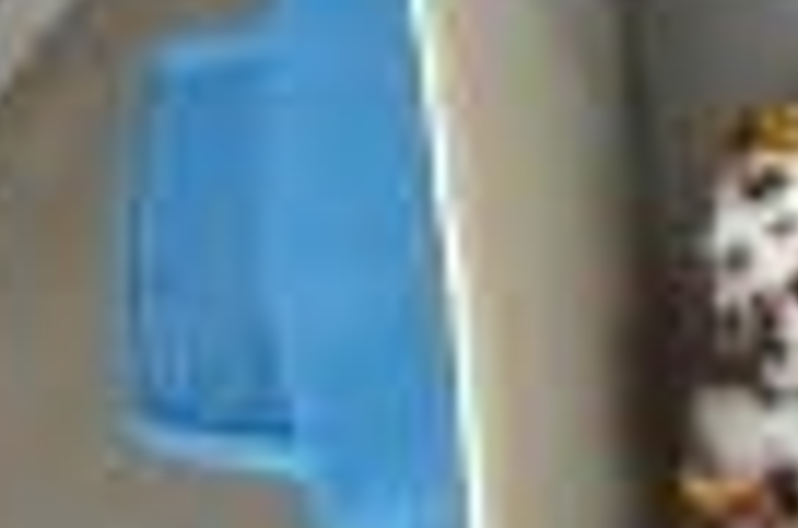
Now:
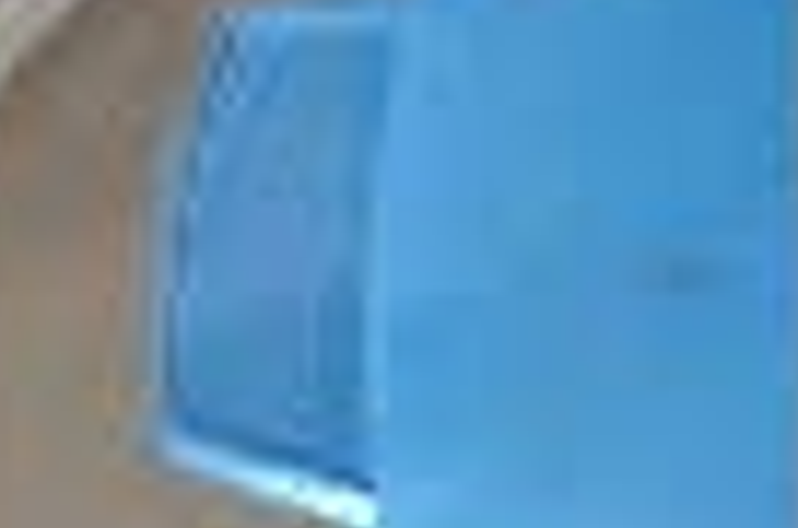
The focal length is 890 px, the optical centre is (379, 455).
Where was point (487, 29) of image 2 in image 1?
[325, 32]
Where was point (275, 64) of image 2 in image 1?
[190, 93]
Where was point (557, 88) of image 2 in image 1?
[377, 67]
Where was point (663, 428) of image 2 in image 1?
hidden
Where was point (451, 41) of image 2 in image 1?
[302, 45]
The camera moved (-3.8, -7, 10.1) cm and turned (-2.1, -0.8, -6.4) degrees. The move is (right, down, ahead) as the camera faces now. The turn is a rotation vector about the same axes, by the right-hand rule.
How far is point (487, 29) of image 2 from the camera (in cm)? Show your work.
Same point in image 1: (325, 32)
Lens distortion: too large to triangulate
Depth by eye ~ 32.1 cm
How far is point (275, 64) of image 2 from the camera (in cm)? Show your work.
Same point in image 1: (190, 93)
Lens distortion: too large to triangulate
Depth by eye ~ 79.9 cm
